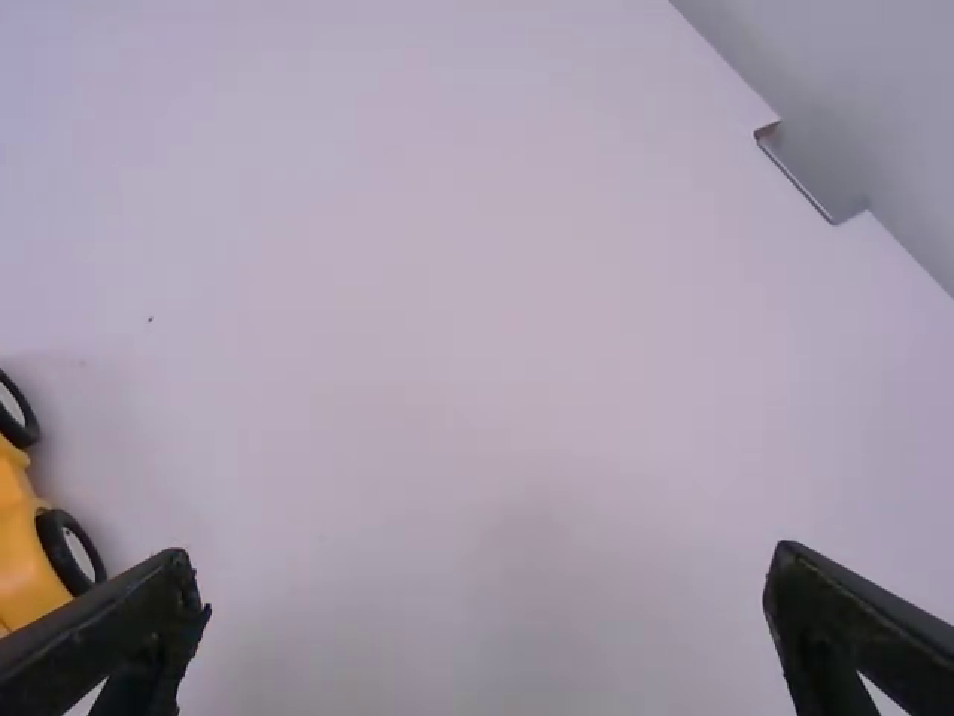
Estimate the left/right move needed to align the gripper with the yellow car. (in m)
Left by 0.098 m
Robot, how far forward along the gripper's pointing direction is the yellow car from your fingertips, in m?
0.028 m
